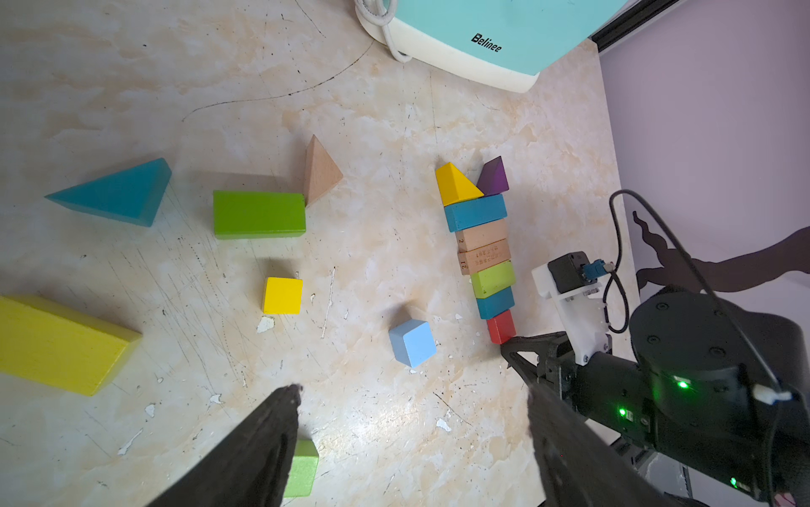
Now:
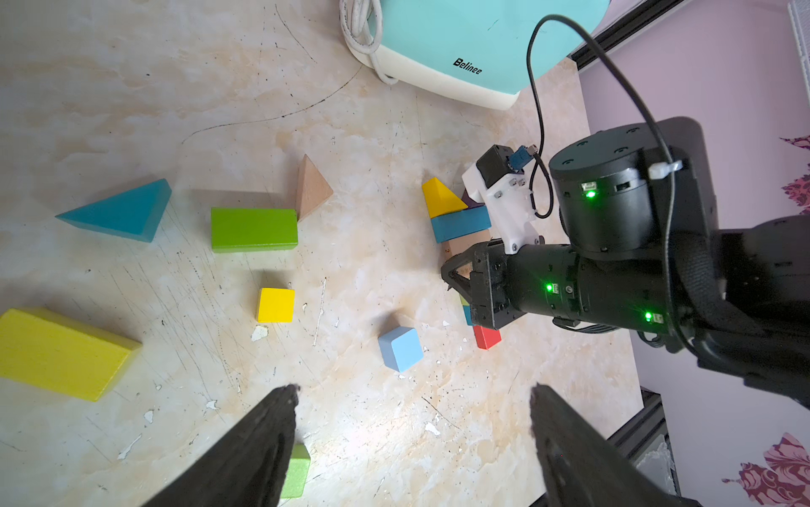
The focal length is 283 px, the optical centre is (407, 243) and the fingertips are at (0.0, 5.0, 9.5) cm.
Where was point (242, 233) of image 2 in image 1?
[247, 218]
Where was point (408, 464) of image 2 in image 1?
[418, 461]
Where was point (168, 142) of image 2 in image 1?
[167, 119]
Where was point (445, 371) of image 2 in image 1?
[457, 365]
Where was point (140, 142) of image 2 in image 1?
[138, 118]
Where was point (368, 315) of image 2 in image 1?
[379, 307]
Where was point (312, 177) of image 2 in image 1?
[320, 160]
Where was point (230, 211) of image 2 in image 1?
[234, 194]
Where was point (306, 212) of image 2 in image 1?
[314, 197]
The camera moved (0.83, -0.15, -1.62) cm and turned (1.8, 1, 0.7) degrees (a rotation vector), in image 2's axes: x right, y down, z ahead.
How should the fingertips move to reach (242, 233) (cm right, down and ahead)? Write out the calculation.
In image 1: (247, 218)
Lens distortion: small
Without the rotation = (247, 218) rotated by (-1.8, -1, -0.7) degrees = (241, 229)
Disparity in y = 229 - 233 = -4 px, too small to triangulate
Estimated depth ~ 21.6 cm
Right of the camera = (x - centre x) * depth / focal length = (242 - 407) * 21.6 / 283 = -12.6 cm
Down from the camera = (y - centre y) * depth / focal length = (233 - 243) * 21.6 / 283 = -0.8 cm
From the fingertips = (right, down, depth) - fingertips = (-12.6, -0.8, 21.6) - (0.0, 5.0, 9.5) = (-12.6, -5.8, 12.1) cm
Would the fingertips close on that exact spot? no
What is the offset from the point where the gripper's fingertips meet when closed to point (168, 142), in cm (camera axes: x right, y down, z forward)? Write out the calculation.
In image 1: (167, 119)
Lens distortion: small, but non-square pixels can throw off triangulation
Estimated depth ~ 22.4 cm
Right of the camera ~ -19.1 cm
Down from the camera ~ -7.5 cm
From the fingertips = (right, down, depth) - fingertips = (-19.1, -7.5, 22.4) - (0.0, 5.0, 9.5) = (-19.1, -12.5, 12.9) cm
Would the fingertips close on that exact spot? no
